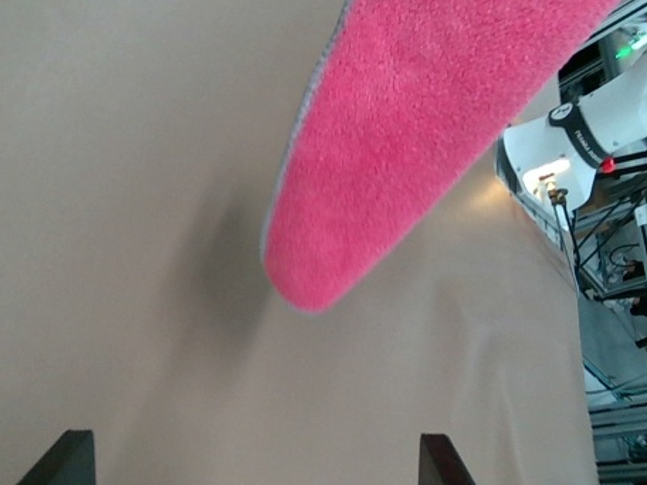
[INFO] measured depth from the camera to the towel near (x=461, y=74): 0.222 m
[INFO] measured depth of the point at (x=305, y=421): 0.473 m
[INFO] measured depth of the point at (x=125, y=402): 0.369 m
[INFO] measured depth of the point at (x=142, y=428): 0.370 m
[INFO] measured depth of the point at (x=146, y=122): 0.472 m
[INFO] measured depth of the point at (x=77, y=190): 0.402 m
